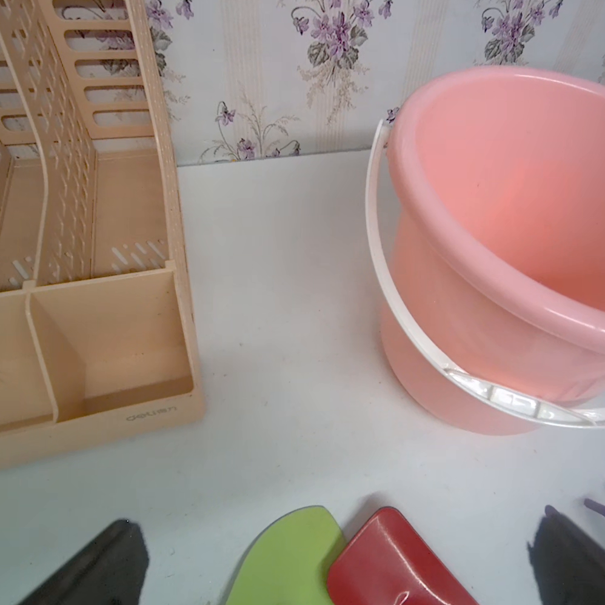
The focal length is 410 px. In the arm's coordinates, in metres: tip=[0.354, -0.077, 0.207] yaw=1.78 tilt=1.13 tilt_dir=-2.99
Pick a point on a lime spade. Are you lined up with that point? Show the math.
Lime spade: pixel (277, 581)
Going straight down, the gripper lands at: (304, 600)
Gap right in the image ≈ -0.017 m
Gap up in the image ≈ 0.010 m
Image right, in the arm's axes = (cos(yaw), sin(yaw)) = (cos(1.78), sin(1.78)) = (-0.208, 0.978)
Image up, in the arm's axes = (-sin(yaw), cos(yaw)) = (-0.978, -0.208)
Move = gap right × image right + gap up × image up = -0.017 × (-0.208, 0.978) + 0.010 × (-0.978, -0.208) = (-0.006, -0.019) m
New position = tip + move = (0.354, -0.077) + (-0.006, -0.019) = (0.348, -0.096) m
Distance to move = √((-0.006)² + (-0.019)²) = 0.01992 m
Lined up (within 0.02 m)? 0.01992 < 0.02, so yes
